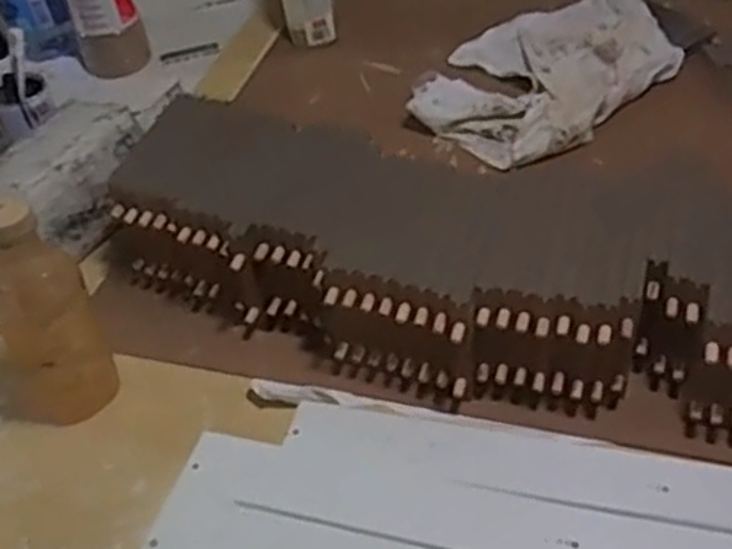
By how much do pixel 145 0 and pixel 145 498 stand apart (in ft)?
3.286

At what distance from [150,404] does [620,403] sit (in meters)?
0.396

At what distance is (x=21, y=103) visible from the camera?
984 millimetres

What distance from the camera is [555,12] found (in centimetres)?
120.6

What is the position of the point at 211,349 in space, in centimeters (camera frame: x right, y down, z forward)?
(-14.4, 7.1, 82.7)

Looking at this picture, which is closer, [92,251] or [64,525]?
[64,525]

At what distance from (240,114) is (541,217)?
0.346 metres

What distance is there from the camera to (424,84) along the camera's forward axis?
41.62 inches

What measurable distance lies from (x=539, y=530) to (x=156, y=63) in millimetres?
920

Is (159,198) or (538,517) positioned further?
(159,198)

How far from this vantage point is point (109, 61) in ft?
4.060

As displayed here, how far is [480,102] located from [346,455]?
1.736 ft

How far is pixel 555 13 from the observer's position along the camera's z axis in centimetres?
120.5

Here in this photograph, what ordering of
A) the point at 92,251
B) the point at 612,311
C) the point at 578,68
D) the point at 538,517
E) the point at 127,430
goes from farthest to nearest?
the point at 578,68, the point at 92,251, the point at 127,430, the point at 612,311, the point at 538,517

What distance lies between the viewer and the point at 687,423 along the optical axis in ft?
2.290

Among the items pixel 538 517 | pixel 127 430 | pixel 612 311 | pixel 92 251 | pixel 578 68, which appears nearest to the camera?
pixel 538 517

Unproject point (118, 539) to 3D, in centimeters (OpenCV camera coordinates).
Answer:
(-18.9, 20.3, 67.1)

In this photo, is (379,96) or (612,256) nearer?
(612,256)

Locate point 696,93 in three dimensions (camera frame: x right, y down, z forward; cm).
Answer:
(37.7, -20.5, 102.7)

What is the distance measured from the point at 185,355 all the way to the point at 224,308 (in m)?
0.057

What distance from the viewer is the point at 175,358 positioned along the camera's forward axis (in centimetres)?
82.9

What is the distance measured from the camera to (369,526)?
1.886 ft

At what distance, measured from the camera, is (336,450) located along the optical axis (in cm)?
62.0
